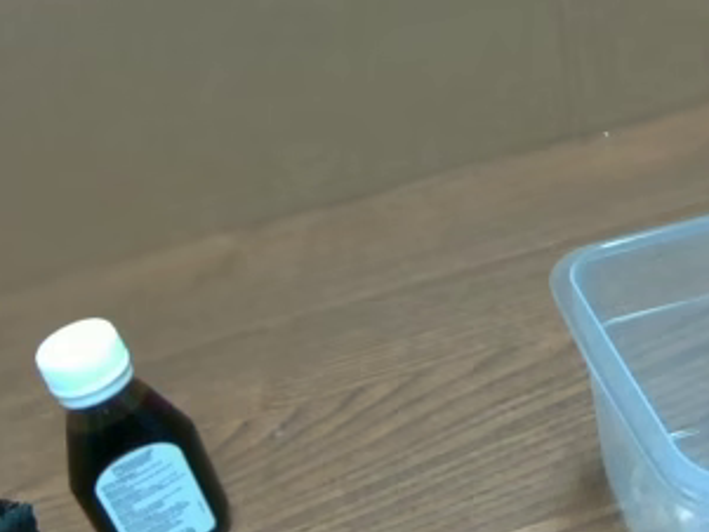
For my lab report, what is the width of the white cap at <81, 354>?
1) 3.0 centimetres 2) 4.2 centimetres
1
Could you estimate how far the white cap at <81, 354> is from the camera?
1) 4.8 centimetres 2) 15.4 centimetres 3) 8.6 centimetres 4) 27.6 centimetres
4
